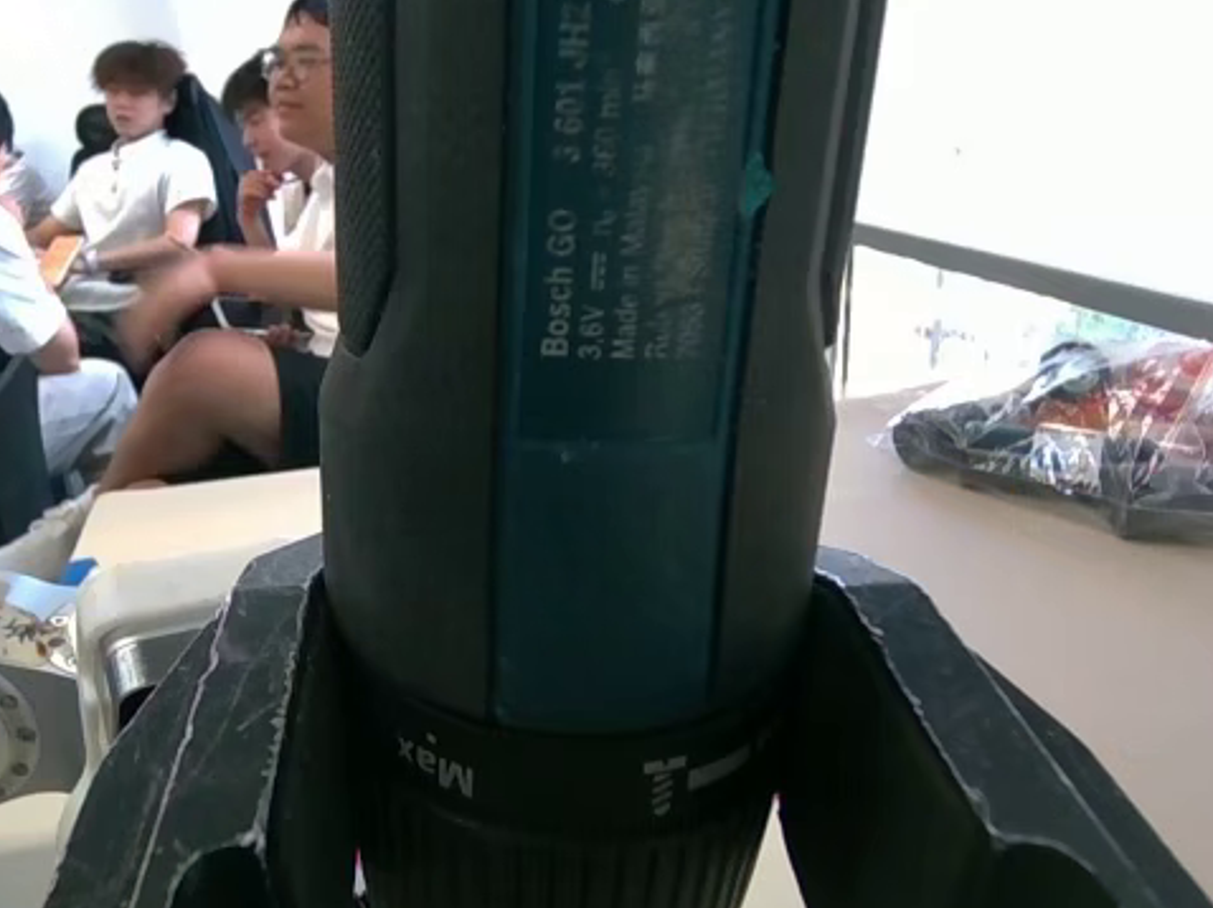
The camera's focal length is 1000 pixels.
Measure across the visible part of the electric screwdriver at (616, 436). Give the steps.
Real size ≈ 3.4 cm
Opposite edges: (323, 432), (828, 439)
Size in pixels = √((828 − 323)² + (439 − 432)²) = 505 px
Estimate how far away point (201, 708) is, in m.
0.064
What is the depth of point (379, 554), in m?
0.068
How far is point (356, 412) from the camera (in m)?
0.067
